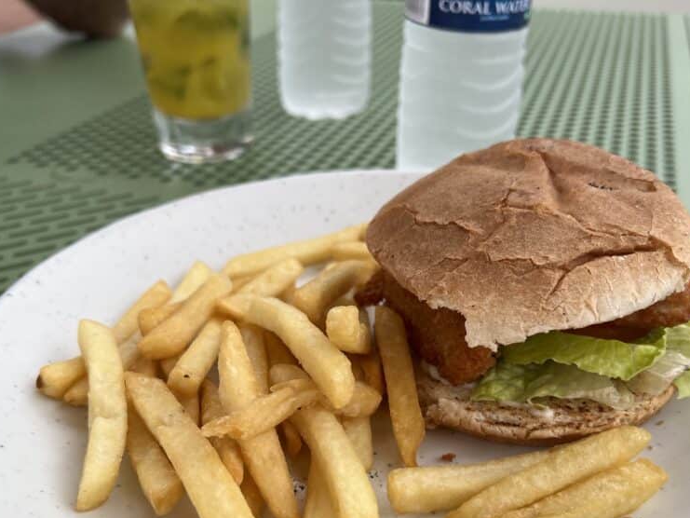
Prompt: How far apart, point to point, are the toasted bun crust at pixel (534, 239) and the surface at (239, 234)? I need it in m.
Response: About 0.153 meters apart.

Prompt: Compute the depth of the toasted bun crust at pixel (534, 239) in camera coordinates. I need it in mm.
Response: It's about 382 millimeters away.

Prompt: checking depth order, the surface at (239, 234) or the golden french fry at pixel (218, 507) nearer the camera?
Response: The golden french fry at pixel (218, 507) is the nearer one.

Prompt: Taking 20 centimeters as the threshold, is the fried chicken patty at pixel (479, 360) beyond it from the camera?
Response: Yes.

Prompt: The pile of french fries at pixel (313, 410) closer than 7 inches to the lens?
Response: No.

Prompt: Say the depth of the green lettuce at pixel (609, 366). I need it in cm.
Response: 39.2 centimeters, roughly.

